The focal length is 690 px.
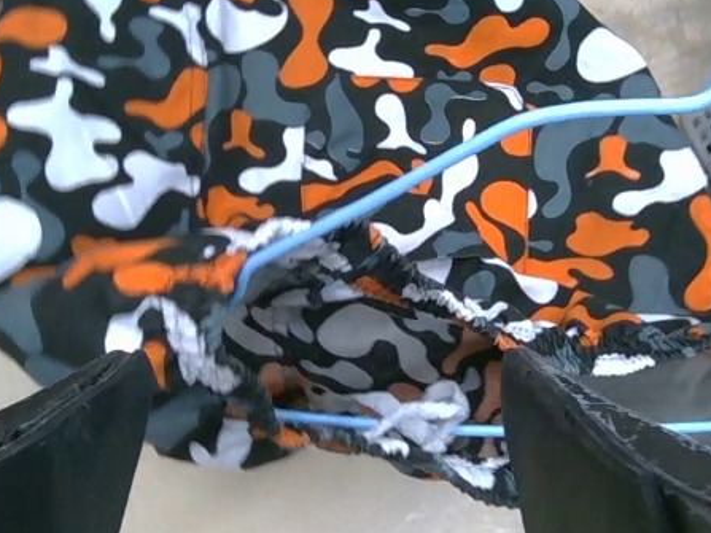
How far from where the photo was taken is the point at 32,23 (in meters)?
0.306

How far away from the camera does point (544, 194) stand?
1.229 ft

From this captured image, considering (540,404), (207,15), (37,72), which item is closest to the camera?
(540,404)

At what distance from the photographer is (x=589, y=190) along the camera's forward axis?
1.213 feet

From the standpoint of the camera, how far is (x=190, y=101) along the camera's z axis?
1.069ft

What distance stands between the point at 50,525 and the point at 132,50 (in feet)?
0.887

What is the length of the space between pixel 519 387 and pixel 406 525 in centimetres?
25.7

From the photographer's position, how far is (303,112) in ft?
1.218

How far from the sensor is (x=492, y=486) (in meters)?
0.221

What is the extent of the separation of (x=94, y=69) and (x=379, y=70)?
0.148 meters

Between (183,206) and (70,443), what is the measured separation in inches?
8.49

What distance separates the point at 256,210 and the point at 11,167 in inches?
4.76

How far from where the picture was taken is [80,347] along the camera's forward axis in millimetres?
201

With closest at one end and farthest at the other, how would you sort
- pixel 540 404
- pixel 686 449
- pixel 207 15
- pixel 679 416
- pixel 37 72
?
pixel 686 449 < pixel 540 404 < pixel 679 416 < pixel 37 72 < pixel 207 15

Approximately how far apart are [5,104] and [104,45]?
5.7 cm

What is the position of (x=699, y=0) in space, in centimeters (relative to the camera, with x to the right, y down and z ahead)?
(28.1, -21.7, 54.8)

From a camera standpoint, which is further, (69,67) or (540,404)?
(69,67)

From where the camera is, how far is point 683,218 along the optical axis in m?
0.353

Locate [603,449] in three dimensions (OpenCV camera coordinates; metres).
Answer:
(0.032, 0.024, 0.088)

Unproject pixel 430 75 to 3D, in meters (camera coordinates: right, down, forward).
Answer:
(0.041, -0.106, 0.376)

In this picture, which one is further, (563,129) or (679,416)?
(563,129)

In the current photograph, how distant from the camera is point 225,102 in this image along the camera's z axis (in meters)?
0.352

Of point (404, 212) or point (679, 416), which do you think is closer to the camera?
point (679, 416)
